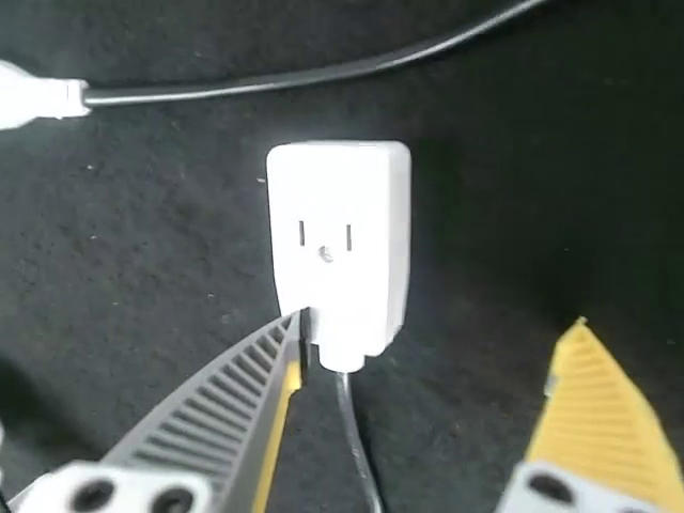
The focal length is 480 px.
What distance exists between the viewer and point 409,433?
0.139 metres

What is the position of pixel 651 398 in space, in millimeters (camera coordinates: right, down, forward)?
(80, 37, 122)

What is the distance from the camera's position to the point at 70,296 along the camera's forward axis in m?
0.155

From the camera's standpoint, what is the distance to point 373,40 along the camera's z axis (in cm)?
11.7

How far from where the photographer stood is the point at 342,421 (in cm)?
14.3

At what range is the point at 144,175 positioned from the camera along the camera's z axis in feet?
0.457

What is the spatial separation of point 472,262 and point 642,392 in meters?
0.053

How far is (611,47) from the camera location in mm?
106

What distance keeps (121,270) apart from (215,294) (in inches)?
1.22

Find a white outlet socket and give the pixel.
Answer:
(340, 241)

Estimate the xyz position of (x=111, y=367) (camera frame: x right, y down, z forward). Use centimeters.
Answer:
(-7.0, 3.8, 15.7)

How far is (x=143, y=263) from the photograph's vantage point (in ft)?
0.479

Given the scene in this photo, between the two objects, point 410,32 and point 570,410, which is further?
point 410,32

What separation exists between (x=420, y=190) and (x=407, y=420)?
6.5 centimetres

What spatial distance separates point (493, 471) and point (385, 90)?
0.351 ft

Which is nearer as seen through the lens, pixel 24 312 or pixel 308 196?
pixel 308 196

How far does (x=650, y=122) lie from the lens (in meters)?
0.108

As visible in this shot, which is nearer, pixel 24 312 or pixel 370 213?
pixel 370 213
